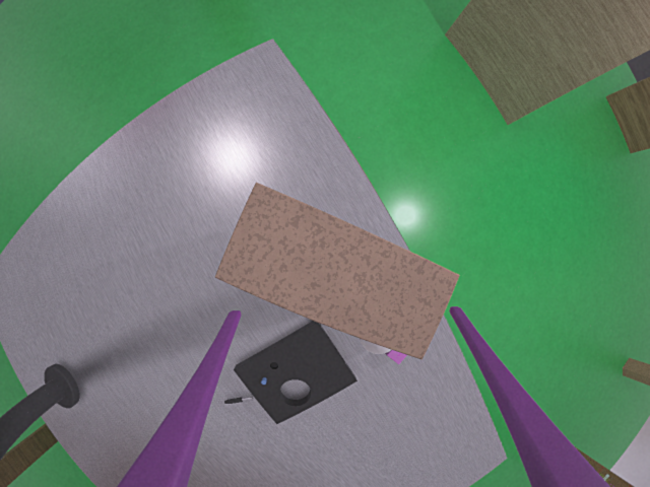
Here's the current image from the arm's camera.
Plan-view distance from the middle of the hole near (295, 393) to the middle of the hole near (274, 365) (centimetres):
5.4
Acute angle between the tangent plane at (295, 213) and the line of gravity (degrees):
90
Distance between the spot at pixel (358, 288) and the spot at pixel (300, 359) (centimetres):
26.3
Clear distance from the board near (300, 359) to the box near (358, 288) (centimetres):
4.9
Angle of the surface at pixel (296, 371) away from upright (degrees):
90
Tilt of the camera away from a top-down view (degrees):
5
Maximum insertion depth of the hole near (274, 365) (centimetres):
0.7
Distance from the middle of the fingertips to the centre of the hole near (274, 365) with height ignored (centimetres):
15.2
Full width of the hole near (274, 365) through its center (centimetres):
1.2
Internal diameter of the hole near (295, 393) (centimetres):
4.6
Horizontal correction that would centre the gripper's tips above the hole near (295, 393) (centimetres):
18.9
